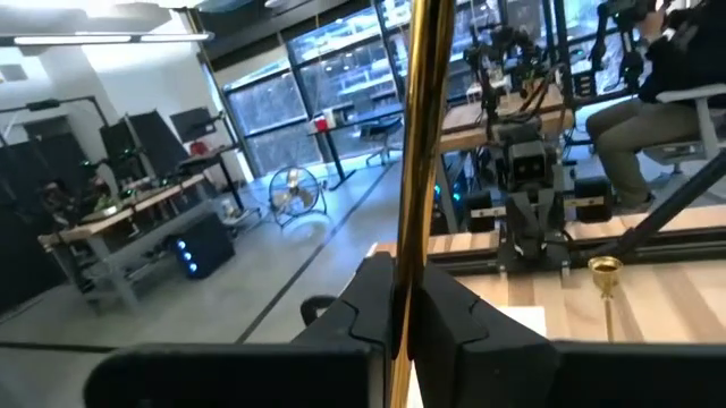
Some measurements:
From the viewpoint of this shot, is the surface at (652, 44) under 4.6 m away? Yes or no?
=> yes
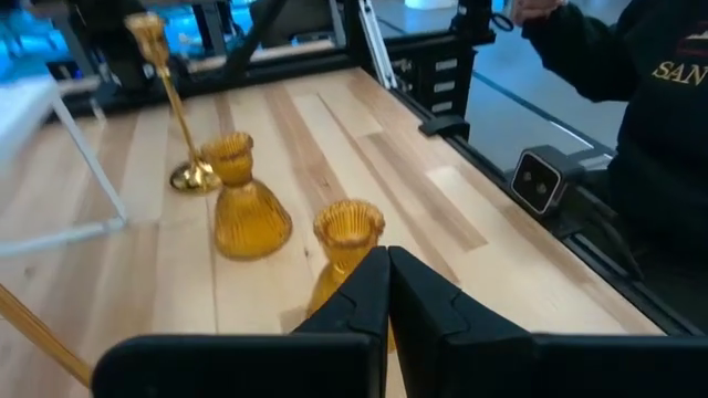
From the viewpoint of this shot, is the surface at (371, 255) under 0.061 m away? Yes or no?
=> no
